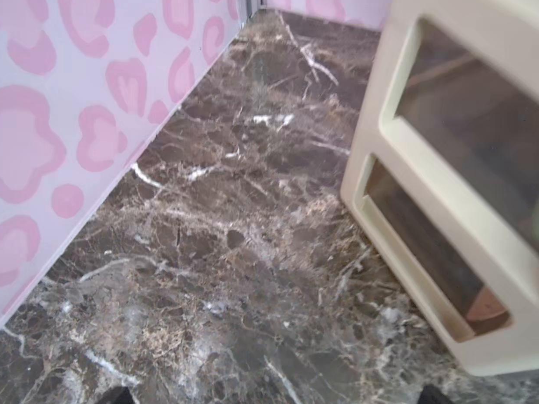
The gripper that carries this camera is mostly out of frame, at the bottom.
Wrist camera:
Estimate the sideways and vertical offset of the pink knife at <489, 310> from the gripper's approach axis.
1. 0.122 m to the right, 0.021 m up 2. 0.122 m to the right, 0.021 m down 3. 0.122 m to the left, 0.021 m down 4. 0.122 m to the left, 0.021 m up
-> 2. 0.122 m to the right, 0.021 m down
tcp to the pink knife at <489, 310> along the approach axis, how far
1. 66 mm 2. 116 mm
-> 1. 66 mm
